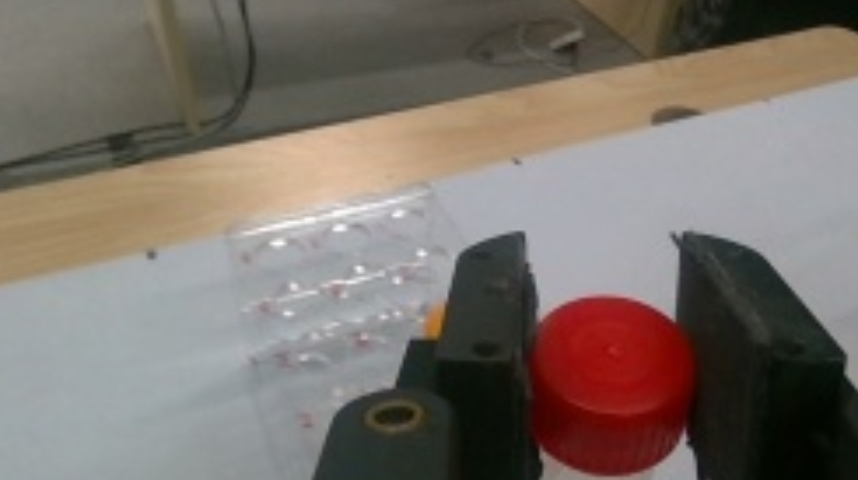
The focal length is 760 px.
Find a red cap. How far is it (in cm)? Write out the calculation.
Position in the image: (611, 355)
Opposite edges: (611, 299), (611, 474)
Apparent size = 474 - 299 = 175 px
True size ≈ 2.5 cm
Distance from the camera = focal length * true size / apparent size = 760 * 2.5 / 175 = 10.9 cm
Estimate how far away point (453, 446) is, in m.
0.07
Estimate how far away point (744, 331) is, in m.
0.08
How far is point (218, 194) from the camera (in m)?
0.43
